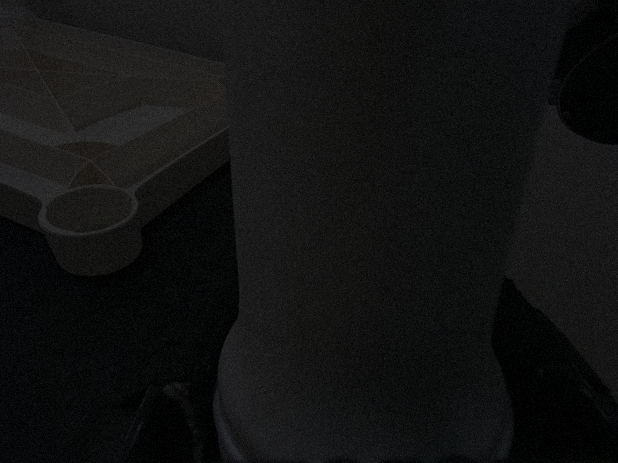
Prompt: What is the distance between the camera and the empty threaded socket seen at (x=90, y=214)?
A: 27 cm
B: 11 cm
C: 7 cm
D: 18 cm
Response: A: 27 cm

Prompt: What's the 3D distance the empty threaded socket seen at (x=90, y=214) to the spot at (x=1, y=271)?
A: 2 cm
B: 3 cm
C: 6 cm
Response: C: 6 cm

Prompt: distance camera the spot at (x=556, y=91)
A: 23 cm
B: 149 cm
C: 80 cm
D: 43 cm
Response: A: 23 cm

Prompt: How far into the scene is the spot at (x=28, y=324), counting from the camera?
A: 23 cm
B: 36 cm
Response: A: 23 cm

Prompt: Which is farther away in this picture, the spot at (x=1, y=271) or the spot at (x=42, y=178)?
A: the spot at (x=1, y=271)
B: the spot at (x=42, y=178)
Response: B: the spot at (x=42, y=178)

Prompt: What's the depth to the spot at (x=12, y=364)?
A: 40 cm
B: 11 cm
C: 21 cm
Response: C: 21 cm

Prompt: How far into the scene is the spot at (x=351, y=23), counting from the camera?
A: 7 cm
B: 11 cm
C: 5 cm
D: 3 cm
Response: C: 5 cm

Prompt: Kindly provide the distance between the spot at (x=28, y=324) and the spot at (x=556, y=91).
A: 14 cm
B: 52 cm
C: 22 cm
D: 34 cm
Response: D: 34 cm

